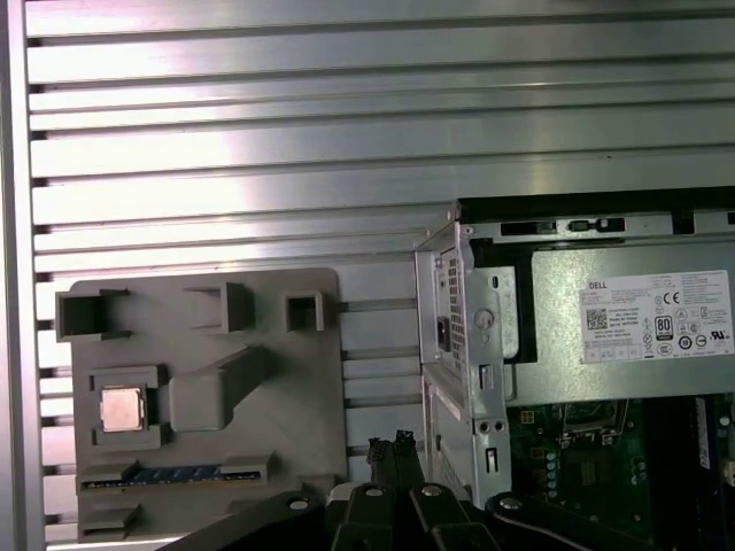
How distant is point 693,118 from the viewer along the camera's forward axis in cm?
39.3

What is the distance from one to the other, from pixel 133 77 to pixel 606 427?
1.601 feet

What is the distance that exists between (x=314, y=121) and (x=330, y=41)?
0.232ft

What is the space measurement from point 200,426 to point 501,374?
151 millimetres

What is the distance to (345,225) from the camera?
0.383 meters

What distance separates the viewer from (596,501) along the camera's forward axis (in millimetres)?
361

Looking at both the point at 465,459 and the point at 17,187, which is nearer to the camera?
the point at 465,459

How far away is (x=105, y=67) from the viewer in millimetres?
382

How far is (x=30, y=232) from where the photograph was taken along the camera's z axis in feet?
1.233

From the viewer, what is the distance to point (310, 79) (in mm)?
386

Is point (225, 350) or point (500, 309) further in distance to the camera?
point (225, 350)

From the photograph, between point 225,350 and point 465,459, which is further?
point 225,350

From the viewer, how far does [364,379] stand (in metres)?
0.379

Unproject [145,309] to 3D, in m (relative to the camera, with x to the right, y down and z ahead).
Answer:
(-0.182, 0.023, 0.370)

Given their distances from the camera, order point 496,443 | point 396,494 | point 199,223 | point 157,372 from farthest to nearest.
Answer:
point 199,223 > point 157,372 > point 496,443 > point 396,494

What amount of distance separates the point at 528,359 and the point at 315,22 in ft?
1.100

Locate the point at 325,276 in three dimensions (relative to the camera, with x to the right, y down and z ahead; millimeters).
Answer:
(-35, -4, 377)

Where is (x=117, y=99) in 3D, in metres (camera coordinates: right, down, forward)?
(-0.213, -0.155, 0.382)

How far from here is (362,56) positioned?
1.272ft

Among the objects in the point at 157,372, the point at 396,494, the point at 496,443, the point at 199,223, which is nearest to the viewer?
the point at 396,494

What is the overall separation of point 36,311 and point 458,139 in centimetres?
38.4

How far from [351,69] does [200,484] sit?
368 millimetres

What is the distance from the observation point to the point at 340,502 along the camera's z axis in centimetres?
10.9
